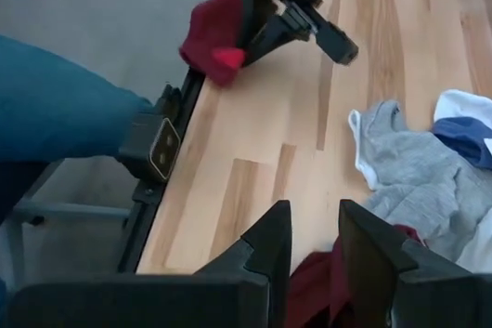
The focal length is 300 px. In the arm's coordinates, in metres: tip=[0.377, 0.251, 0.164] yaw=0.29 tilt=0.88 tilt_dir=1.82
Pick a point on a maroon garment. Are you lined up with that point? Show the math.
Maroon garment: at (303, 286)
Going straight down, the gripper lands at: (287, 280)
Offset right in the picture ≈ 0.009 m
Offset up in the picture ≈ -0.010 m
Picture right, in the arm's axes = (cos(yaw), sin(yaw)) = (cos(0.29), sin(0.29)) = (0.958, 0.286)
Picture up, in the arm's axes = (-sin(yaw), cos(yaw)) = (-0.286, 0.958)
Move = offset right × picture right + offset up × picture up = 0.009 × (0.958, 0.286) + (-0.010) × (-0.286, 0.958) = (0.011, -0.007) m
New position = tip + move = (0.377, 0.251) + (0.011, -0.007) = (0.388, 0.244) m
Distance to move = √(0.011² + (-0.007)²) = 0.013 m
Lined up (within 0.02 m)? 0.013 < 0.02, so yes
